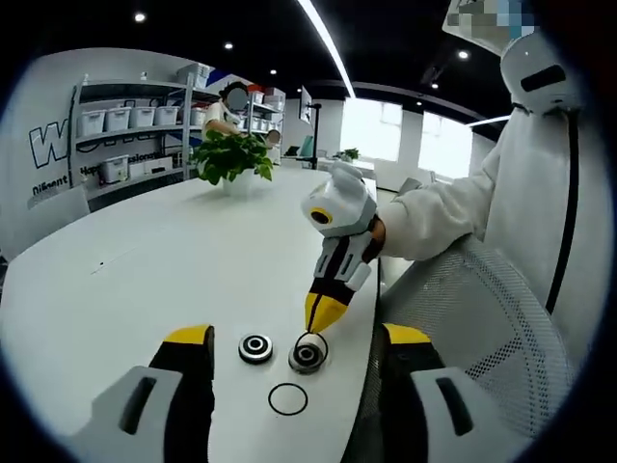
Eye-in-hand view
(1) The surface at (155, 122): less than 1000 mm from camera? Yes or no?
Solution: no
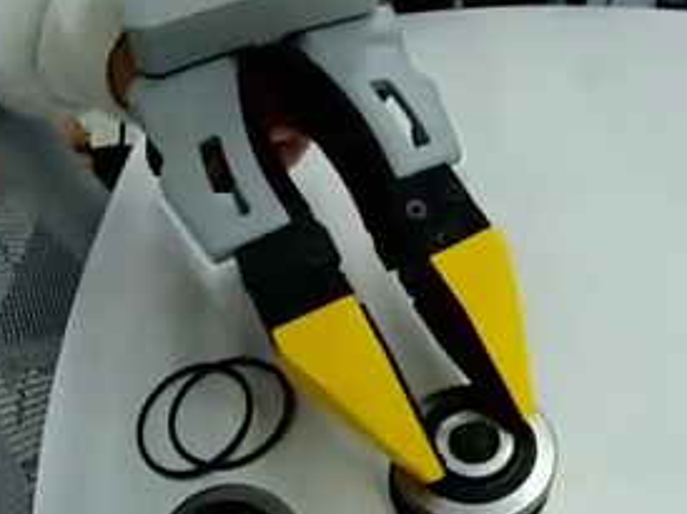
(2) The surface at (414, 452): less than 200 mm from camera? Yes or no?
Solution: yes
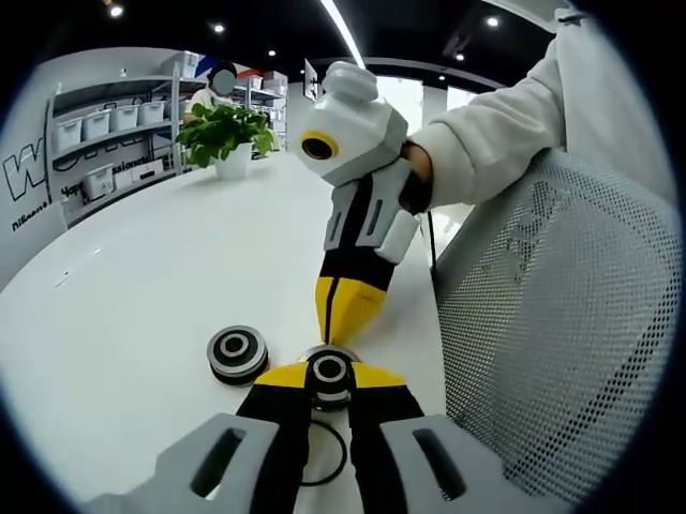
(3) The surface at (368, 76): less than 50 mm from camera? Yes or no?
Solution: no
